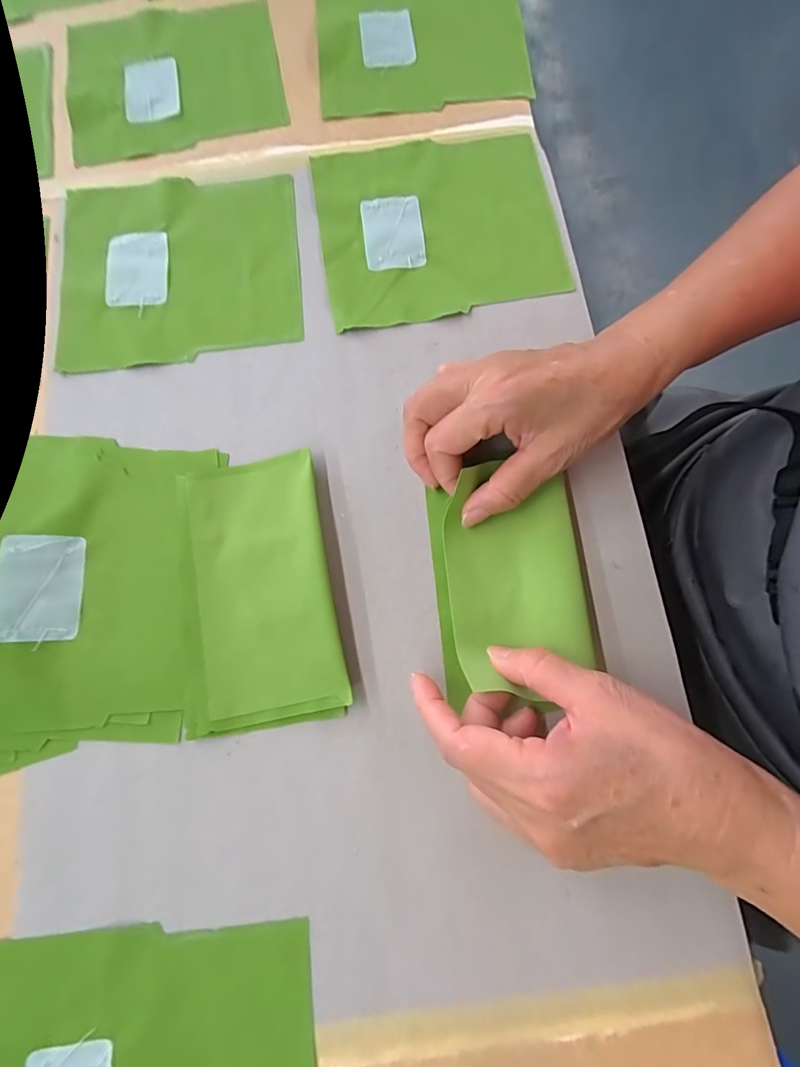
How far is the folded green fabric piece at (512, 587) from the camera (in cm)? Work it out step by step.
Edges: (501, 460), (527, 703)
Real span ~ 14.0 cm
Apparent span = sqrt((527 - 501)**2 + (703 - 460)**2) = 244 px
Focal length ~ 460 px
Depth = focal length * real span / apparent span = 460 * 14.0 / 244 = 26.4 cm
